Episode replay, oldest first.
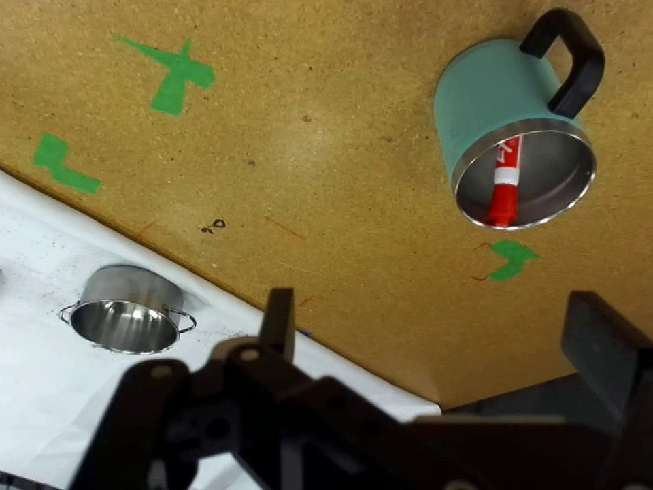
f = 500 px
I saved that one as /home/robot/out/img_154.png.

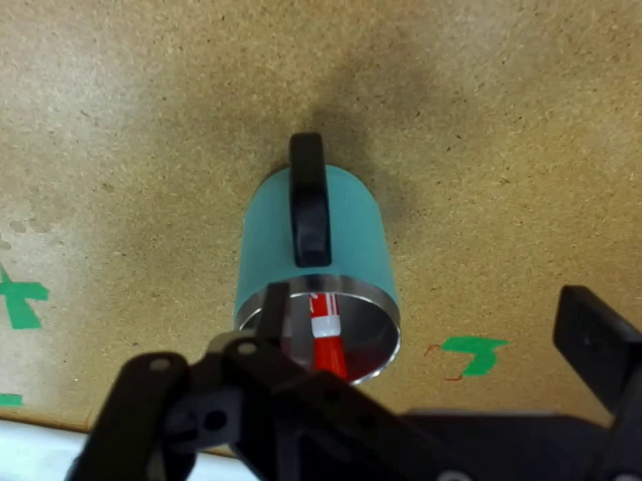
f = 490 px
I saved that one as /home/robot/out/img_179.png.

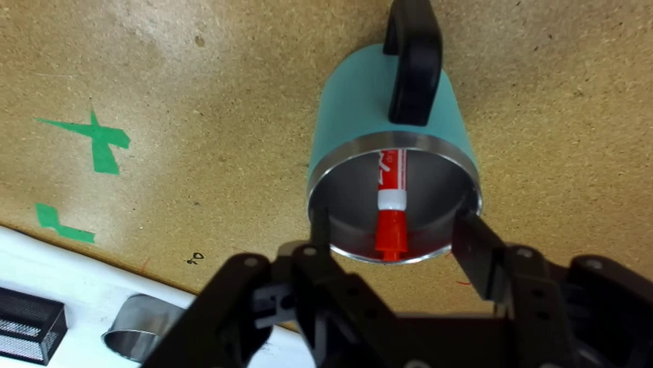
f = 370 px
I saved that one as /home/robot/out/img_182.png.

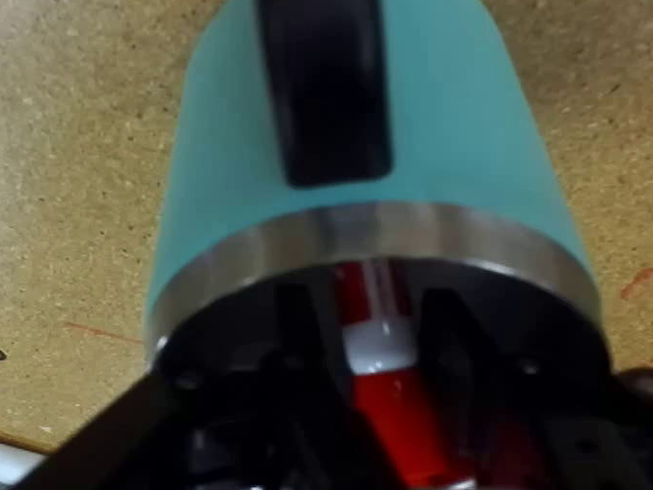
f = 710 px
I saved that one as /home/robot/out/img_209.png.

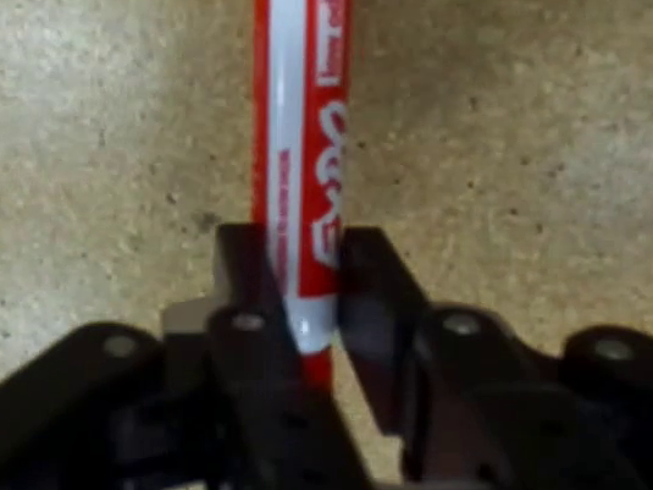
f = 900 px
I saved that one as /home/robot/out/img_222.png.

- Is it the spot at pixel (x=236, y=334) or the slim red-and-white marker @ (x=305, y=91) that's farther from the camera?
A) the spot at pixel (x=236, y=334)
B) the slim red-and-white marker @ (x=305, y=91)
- B)
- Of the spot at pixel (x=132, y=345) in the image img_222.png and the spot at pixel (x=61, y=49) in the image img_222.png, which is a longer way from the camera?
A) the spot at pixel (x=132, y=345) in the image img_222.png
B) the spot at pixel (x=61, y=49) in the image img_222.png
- B)
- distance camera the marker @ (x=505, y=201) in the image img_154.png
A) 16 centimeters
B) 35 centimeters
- B)
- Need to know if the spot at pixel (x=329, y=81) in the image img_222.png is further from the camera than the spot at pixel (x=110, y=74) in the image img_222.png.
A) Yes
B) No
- B)
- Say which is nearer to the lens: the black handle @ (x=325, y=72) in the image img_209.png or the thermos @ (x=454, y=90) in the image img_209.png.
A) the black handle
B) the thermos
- A)
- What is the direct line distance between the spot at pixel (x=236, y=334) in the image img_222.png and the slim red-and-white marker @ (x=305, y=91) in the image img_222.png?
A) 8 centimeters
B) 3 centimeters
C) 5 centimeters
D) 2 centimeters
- C)
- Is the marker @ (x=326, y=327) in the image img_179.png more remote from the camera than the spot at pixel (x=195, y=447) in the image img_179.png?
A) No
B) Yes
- B)
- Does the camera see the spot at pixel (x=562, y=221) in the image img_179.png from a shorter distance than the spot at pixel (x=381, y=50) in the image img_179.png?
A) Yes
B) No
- B)
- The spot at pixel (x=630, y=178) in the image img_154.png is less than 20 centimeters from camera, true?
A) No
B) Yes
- A)
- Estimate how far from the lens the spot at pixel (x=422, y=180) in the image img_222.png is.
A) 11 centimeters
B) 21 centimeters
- B)
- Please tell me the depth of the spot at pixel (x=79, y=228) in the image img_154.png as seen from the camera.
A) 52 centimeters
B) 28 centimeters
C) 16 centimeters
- A)
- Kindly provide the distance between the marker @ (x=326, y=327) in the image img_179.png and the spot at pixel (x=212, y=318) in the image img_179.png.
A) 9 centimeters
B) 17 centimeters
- B)
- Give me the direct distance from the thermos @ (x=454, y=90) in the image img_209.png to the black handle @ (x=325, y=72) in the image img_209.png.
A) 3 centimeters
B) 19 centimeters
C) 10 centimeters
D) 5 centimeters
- D)
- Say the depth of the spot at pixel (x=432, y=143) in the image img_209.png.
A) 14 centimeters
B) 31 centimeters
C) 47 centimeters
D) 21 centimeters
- A)
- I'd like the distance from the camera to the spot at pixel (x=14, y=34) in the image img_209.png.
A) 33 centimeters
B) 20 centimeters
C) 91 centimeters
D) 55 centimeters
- B)
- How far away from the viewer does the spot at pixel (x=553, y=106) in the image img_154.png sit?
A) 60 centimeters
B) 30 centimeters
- B)
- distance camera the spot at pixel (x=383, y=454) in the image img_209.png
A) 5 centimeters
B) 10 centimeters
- B)
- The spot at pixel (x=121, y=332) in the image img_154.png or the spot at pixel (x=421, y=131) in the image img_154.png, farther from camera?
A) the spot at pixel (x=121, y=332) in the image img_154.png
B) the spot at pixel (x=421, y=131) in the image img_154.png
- A)
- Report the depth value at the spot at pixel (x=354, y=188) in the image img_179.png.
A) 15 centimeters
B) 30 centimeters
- B)
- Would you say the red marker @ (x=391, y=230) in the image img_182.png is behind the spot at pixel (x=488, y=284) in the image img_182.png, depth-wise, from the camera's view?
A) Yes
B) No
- A)
